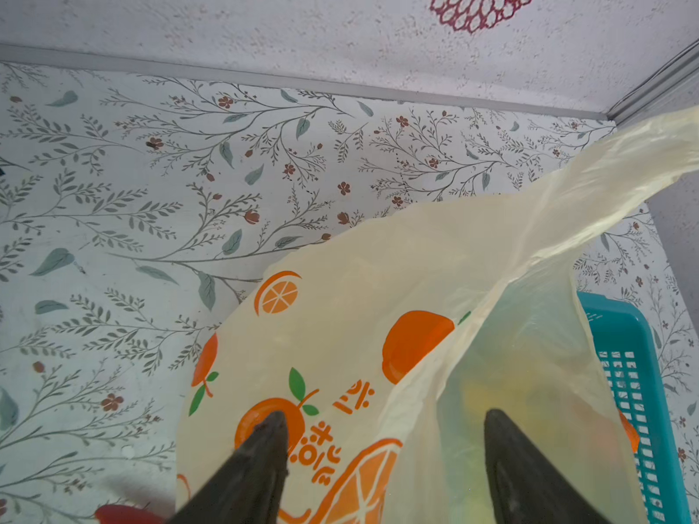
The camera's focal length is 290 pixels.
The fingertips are 240 mm off the work surface.
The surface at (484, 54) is 53 mm above the work surface.
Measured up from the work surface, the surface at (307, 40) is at 33 mm.
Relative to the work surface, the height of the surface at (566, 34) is 104 mm.
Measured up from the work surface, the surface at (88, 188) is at 0 mm.
